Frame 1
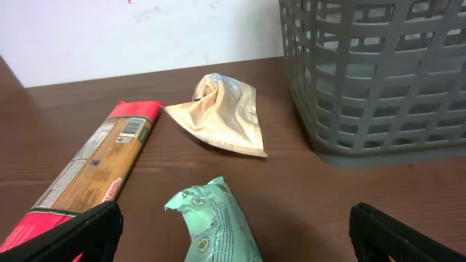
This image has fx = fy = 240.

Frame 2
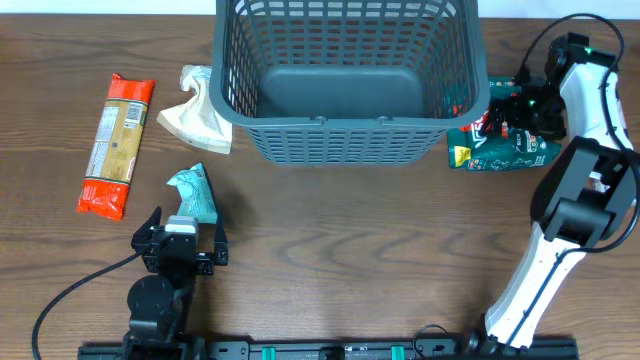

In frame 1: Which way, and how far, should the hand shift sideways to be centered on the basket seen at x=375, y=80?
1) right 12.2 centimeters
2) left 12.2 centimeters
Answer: 1
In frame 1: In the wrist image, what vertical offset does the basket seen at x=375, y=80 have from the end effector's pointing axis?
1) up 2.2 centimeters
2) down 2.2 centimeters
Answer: 1
